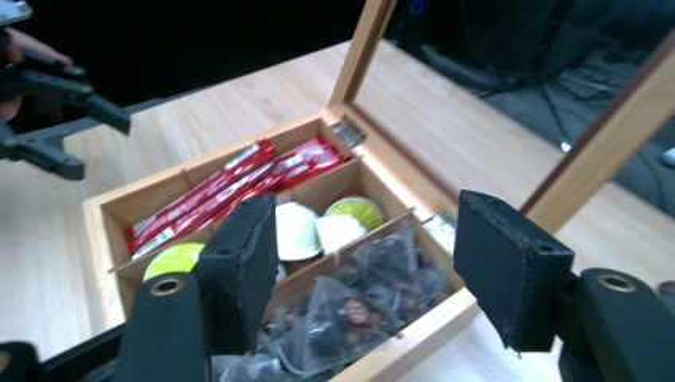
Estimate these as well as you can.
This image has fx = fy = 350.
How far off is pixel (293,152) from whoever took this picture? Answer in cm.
About 33.7 centimetres.

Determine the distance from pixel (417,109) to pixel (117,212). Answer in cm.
About 26.7 centimetres.

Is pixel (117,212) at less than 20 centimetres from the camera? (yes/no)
No.

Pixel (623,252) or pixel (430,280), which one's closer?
Pixel (430,280).

